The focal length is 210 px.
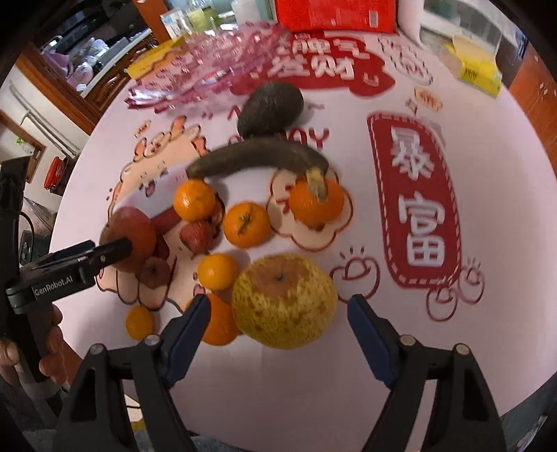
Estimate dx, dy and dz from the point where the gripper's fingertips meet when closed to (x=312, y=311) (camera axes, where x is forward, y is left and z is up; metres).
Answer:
(-0.013, -0.018, -0.005)

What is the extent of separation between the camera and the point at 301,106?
19.4cm

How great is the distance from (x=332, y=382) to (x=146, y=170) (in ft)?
1.093

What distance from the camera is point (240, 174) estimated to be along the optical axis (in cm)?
21.2

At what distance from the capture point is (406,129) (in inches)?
7.81

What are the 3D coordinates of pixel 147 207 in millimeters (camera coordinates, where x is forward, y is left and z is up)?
(225, 164, 40)

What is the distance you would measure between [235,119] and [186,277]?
201 millimetres

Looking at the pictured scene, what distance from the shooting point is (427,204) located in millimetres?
173

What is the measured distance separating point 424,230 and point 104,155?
20.46 inches

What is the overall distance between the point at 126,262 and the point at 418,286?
0.274m

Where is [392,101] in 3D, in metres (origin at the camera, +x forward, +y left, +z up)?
(0.213, -0.154, 0.188)

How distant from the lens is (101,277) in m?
0.214

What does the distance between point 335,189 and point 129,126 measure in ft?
1.329

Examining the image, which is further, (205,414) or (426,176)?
(426,176)

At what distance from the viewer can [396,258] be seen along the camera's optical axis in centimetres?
16.6

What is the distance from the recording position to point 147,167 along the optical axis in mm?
245

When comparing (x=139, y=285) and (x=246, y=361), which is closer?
(x=246, y=361)

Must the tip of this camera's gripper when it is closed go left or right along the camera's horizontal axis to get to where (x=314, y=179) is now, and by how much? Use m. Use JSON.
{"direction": "right", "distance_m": 0.023}

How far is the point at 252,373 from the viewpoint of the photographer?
0.160 metres

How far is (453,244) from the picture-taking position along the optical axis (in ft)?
0.519

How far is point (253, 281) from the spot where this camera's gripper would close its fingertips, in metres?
0.020

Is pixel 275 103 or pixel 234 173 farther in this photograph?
pixel 234 173

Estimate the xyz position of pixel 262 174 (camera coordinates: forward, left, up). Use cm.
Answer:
(20.8, 1.7, 6.6)

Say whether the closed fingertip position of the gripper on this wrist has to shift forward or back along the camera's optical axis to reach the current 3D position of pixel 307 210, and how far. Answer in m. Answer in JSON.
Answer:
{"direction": "forward", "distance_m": 0.028}

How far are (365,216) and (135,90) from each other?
0.391 metres
